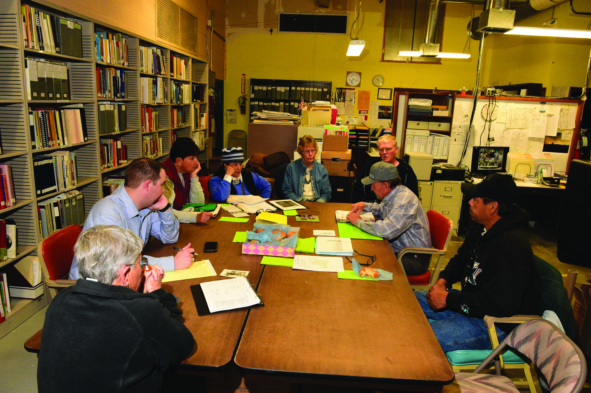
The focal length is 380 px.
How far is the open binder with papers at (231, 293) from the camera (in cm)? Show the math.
Endpoints: (194, 301), (255, 292)
True size ≈ 28.7 cm
Size in pixels = sqrt((255 - 194)^2 + (301 - 292)^2) = 62 px
Distance from the camera = focal length * true size / size in pixels = 380 * 28.7 / 62 = 175.9 cm
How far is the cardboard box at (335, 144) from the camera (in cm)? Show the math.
Endpoints: (323, 142), (348, 143)
True size ≈ 33.1 cm
Size in pixels = sqrt((348 - 323)^2 + (143 - 142)^2) = 25 px
Distance from the camera = focal length * true size / size in pixels = 380 * 33.1 / 25 = 503.1 cm
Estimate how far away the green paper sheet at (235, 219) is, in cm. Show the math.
Endpoints: (219, 218), (248, 220)
True size ≈ 22.2 cm
Size in pixels = sqrt((248 - 219)^2 + (220 - 218)^2) = 29 px
Distance from the camera = focal length * true size / size in pixels = 380 * 22.2 / 29 = 290.9 cm
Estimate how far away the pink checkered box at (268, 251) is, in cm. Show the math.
Endpoints: (242, 248), (294, 252)
True size ≈ 31.7 cm
Size in pixels = sqrt((294 - 242)^2 + (252 - 248)^2) = 52 px
Distance from the camera = focal length * true size / size in pixels = 380 * 31.7 / 52 = 231.7 cm
